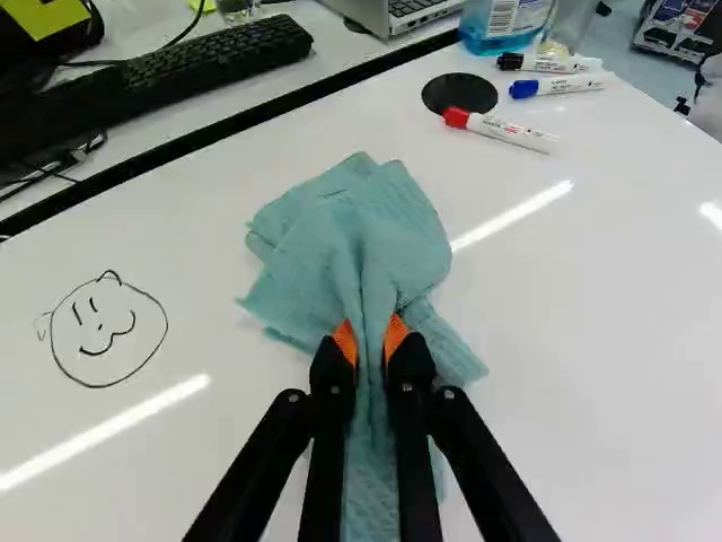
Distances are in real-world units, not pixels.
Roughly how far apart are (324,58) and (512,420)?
18.71 inches

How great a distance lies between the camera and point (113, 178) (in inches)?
11.85

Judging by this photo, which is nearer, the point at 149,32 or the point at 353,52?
the point at 353,52

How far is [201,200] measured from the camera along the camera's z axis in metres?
0.280

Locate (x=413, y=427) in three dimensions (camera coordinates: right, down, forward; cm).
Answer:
(1.7, 5.9, 10.9)

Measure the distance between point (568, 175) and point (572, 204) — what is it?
3.7cm

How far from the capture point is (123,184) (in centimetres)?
29.6

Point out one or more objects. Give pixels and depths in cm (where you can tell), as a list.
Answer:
- keyboard [213,57]: 33.6 cm
- green towel [351,247]

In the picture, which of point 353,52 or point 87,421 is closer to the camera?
point 87,421

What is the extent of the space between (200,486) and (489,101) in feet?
1.487

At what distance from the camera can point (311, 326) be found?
19.8 cm

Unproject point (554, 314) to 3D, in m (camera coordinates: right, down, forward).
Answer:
(0.142, 0.026, 0.207)

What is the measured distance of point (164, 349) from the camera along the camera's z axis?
0.215 meters

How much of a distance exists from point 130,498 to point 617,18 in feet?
10.804

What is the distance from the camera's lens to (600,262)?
22.3 centimetres

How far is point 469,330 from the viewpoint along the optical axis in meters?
0.207

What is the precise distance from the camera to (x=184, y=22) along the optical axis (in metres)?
0.443

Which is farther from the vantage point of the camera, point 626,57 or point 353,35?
point 626,57
